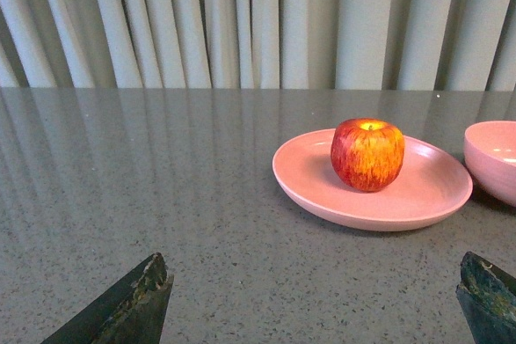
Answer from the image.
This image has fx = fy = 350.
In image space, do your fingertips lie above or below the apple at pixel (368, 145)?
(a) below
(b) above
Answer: a
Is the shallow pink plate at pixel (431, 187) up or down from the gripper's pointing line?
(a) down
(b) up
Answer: a
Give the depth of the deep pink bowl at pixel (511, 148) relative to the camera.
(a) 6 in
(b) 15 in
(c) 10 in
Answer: b
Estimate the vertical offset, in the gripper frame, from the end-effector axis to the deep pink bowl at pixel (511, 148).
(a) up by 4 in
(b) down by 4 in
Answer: b
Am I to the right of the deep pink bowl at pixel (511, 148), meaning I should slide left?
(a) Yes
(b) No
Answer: b
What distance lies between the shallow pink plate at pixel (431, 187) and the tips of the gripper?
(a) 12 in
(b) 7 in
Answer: a
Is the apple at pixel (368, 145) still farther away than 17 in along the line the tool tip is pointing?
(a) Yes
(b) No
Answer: b
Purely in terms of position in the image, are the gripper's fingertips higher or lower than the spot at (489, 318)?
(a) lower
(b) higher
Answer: b
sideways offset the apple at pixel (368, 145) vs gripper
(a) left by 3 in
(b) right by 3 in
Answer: b
